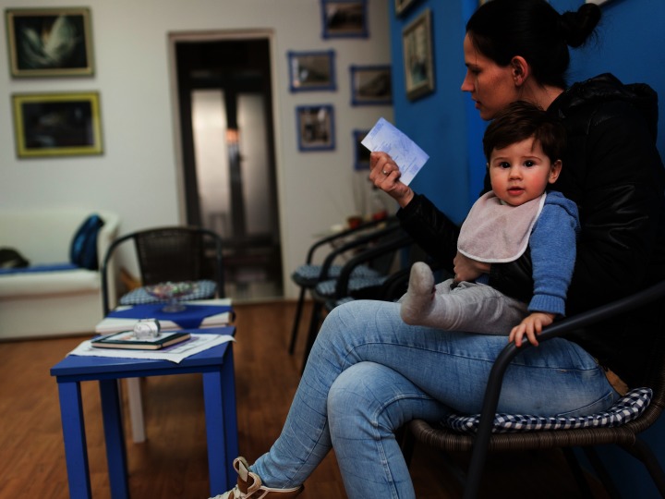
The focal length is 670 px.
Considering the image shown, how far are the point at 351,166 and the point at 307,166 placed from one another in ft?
1.25

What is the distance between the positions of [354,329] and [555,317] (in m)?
0.39

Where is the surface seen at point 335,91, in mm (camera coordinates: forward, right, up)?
(5703, 27, 1339)

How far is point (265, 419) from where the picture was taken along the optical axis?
271 centimetres

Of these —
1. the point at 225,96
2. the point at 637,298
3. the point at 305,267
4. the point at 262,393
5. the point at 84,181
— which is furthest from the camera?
the point at 225,96

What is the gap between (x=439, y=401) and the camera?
53.5 inches

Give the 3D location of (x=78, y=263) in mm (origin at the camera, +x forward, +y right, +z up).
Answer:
(4836, -1827, -103)

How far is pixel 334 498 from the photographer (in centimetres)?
197

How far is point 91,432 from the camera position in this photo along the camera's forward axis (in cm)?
266

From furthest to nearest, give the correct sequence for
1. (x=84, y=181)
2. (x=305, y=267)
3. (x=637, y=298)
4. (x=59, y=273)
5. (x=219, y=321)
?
1. (x=84, y=181)
2. (x=59, y=273)
3. (x=305, y=267)
4. (x=219, y=321)
5. (x=637, y=298)

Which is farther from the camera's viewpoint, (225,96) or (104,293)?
(225,96)

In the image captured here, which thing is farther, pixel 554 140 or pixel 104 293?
pixel 104 293

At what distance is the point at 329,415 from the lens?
52.2 inches

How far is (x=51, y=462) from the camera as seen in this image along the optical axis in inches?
92.9

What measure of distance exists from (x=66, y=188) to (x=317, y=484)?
13.7 feet

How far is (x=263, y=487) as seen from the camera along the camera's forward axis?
140 centimetres

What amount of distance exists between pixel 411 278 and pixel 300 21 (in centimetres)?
485

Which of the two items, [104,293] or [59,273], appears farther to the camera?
[59,273]

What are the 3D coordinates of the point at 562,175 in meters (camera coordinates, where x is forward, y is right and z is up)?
(1.40, 0.48, 0.15)

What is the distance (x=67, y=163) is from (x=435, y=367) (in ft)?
16.0

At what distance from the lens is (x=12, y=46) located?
5314 millimetres

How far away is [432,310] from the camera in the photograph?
121 centimetres

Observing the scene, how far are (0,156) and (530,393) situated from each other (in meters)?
5.20
